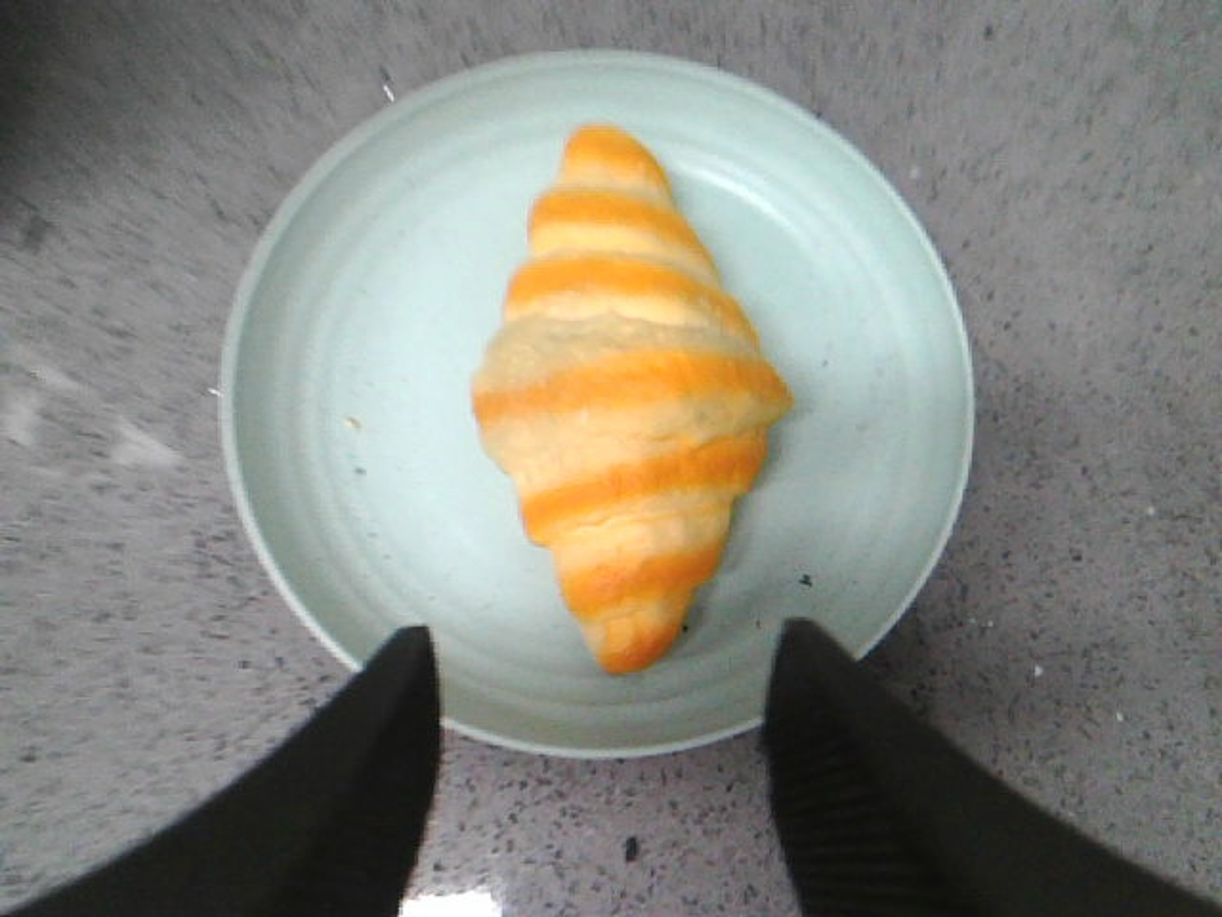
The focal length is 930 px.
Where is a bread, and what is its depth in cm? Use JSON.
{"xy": [625, 390], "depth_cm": 22.7}
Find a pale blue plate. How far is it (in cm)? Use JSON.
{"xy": [379, 514], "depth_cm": 26.4}
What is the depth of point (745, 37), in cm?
32.1
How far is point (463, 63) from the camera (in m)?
0.311
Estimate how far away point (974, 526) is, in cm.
27.7
